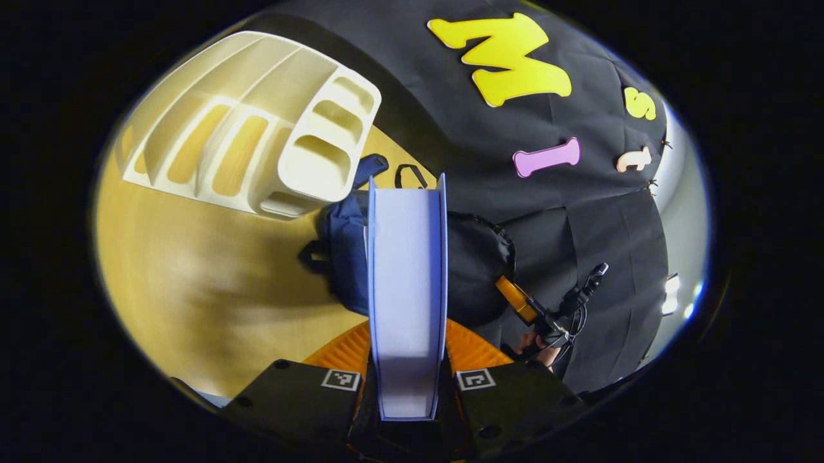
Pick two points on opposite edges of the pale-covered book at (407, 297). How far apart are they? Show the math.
Actual size ≈ 4.0 cm
Endpoints: (368, 299), (446, 297)
Size in the image = √((446 - 368)² + (299 - 297)²) = 78 px
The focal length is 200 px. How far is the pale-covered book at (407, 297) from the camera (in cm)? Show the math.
Distance = focal length · actual size / size in the image = 200 · 4.0 / 78 = 10.3 cm
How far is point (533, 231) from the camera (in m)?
0.834
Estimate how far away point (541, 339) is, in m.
0.237
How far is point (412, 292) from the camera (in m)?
0.100
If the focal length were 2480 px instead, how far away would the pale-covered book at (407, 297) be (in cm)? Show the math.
Distance = focal length · actual size / size in the image = 2480 · 4.0 / 78 = 127.2 cm
